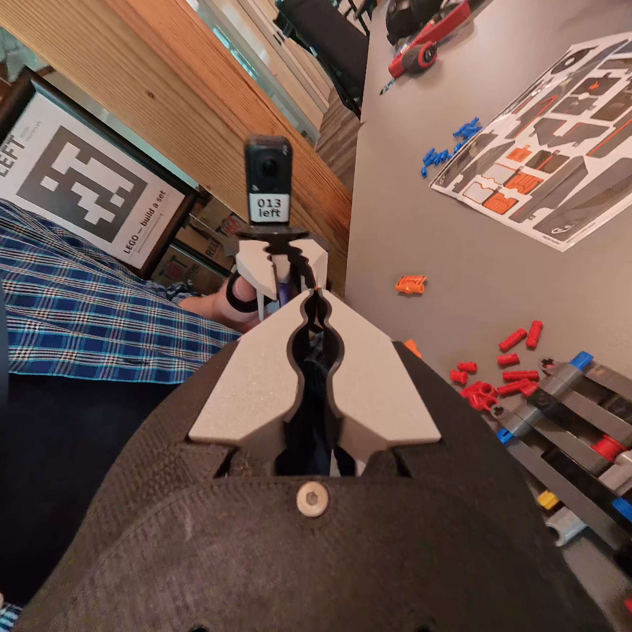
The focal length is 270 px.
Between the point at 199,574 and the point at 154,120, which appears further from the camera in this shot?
the point at 154,120

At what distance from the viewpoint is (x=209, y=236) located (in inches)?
113.59

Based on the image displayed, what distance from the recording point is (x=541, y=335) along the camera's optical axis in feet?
0.48

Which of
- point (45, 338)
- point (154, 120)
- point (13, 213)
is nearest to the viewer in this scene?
point (45, 338)

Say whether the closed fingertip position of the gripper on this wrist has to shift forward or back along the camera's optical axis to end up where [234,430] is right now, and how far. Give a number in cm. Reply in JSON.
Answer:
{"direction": "back", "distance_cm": 8.7}

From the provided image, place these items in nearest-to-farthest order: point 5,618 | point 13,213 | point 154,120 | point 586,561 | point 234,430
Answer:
point 234,430 < point 586,561 < point 5,618 < point 13,213 < point 154,120

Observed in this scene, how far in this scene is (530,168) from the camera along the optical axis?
0.659 feet

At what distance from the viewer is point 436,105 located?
351 millimetres

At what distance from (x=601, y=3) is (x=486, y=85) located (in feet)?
0.29

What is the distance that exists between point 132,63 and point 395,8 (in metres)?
0.53

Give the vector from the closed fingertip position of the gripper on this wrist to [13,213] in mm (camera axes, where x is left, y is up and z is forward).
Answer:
(304, 88, 113)

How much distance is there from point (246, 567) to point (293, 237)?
0.24 meters

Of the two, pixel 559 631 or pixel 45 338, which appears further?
pixel 45 338

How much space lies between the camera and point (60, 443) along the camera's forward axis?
0.17 metres

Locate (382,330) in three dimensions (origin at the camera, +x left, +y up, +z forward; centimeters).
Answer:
(-5.8, -1.2, 23.0)

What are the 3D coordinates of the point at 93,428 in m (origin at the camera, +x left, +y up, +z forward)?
(0.157, -0.080, 0.187)

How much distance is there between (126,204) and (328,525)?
706 millimetres

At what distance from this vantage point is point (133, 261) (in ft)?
1.93

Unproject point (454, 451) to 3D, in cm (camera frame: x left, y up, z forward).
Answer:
(-3.2, -3.1, 6.1)

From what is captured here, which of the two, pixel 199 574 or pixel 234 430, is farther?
pixel 234 430

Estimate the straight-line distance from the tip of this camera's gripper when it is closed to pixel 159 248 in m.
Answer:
0.60

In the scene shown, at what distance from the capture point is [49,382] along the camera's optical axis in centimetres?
19.0

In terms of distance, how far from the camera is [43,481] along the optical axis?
0.529 feet

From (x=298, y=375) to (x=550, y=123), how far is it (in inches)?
11.04

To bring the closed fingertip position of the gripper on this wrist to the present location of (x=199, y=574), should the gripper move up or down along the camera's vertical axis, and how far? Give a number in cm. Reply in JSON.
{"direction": "down", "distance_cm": 5.4}

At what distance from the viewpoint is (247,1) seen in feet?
11.49

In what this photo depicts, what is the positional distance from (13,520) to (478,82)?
0.55 metres
